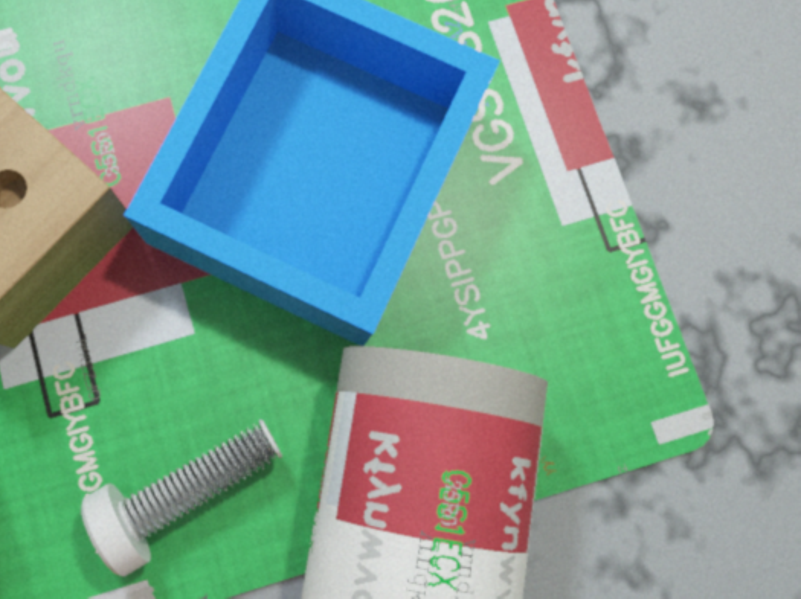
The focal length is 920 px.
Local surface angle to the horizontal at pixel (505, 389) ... 26°
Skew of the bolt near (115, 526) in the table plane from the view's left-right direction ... 31°
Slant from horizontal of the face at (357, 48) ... 90°
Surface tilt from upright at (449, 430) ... 88°
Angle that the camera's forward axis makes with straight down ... 10°
